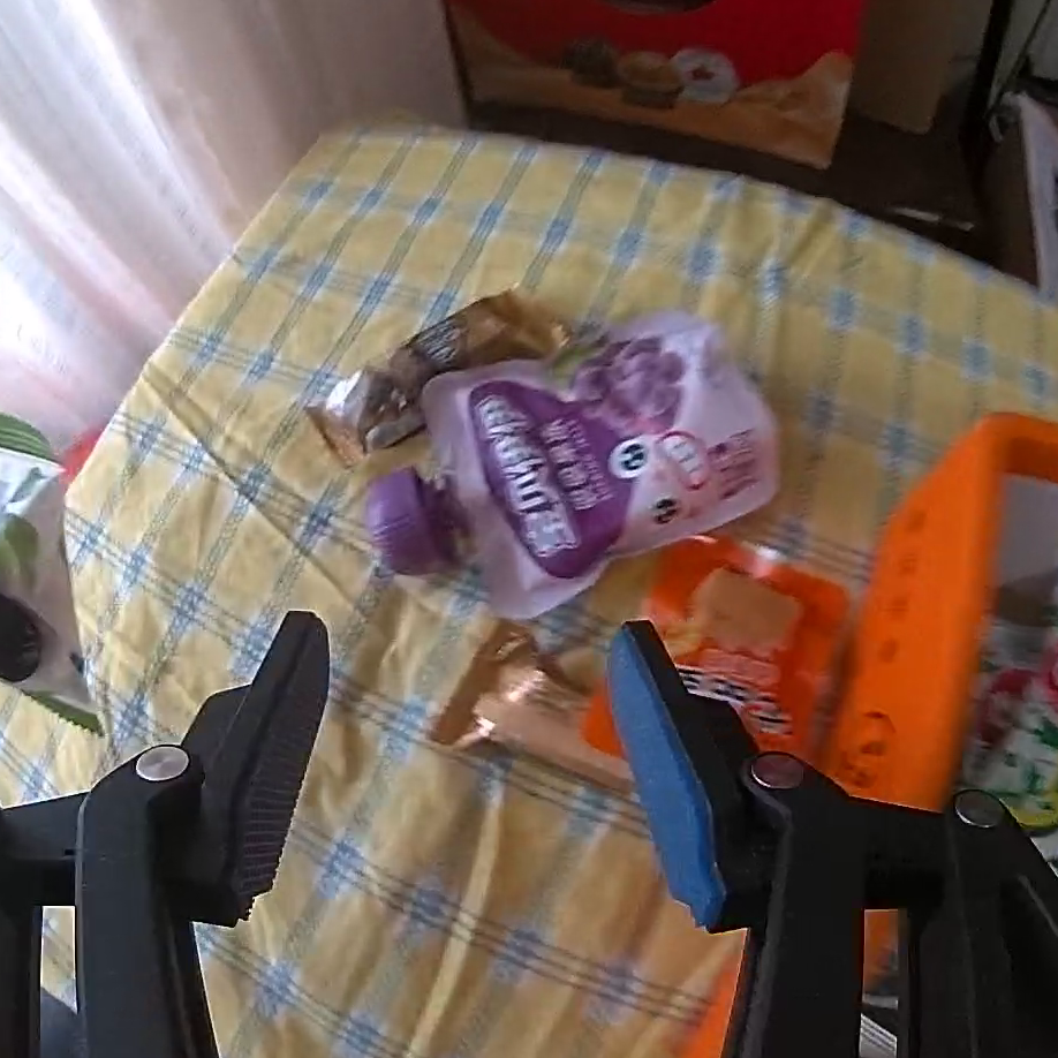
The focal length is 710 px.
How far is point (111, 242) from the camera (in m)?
0.348
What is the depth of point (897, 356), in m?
0.221
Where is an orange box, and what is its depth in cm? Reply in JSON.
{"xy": [920, 605], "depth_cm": 13.6}
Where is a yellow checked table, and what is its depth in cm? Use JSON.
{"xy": [484, 951], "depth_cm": 16.0}
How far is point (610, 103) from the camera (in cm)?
53.5
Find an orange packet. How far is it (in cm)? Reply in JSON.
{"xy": [735, 663], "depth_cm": 16.7}
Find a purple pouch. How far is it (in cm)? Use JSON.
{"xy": [574, 455], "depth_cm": 20.7}
